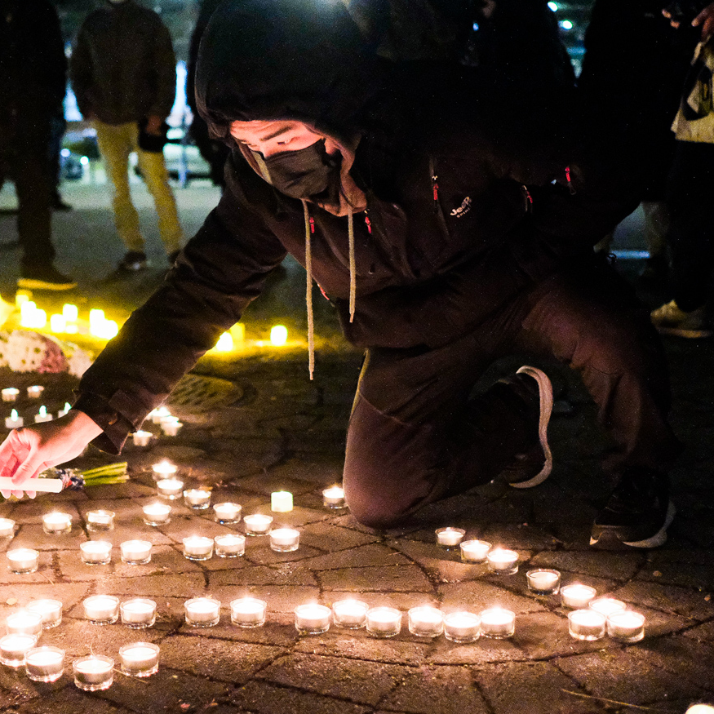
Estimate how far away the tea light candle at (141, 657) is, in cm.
270.3
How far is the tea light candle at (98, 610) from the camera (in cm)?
302.0
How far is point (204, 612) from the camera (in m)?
2.988
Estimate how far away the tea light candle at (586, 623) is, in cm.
286.1
